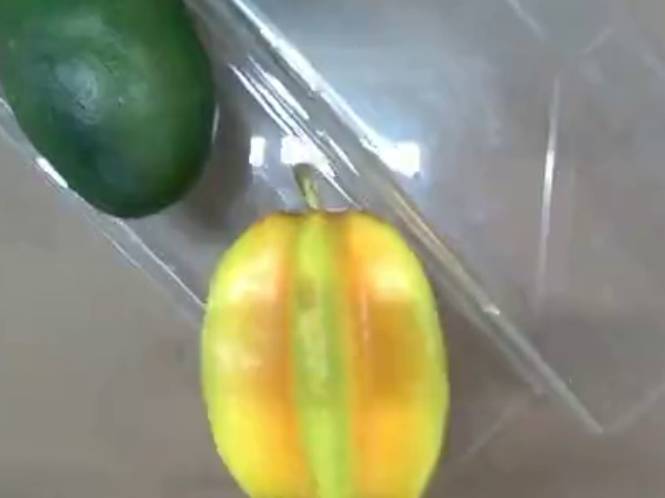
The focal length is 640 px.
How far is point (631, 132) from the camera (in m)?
0.252
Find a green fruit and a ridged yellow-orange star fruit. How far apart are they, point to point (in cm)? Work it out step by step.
Green fruit: pixel (103, 65), depth ≈ 16.5 cm
Ridged yellow-orange star fruit: pixel (325, 380), depth ≈ 16.9 cm
Difference across the image ≈ 10.1 cm
Depth difference = 16.9 - 16.5 = 0.4 cm
Total distance = √(difference across the image² + depth difference²) = √(10.1² + 0.4²) = 10.1 cm
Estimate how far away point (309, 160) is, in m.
0.250
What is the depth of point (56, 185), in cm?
24.9
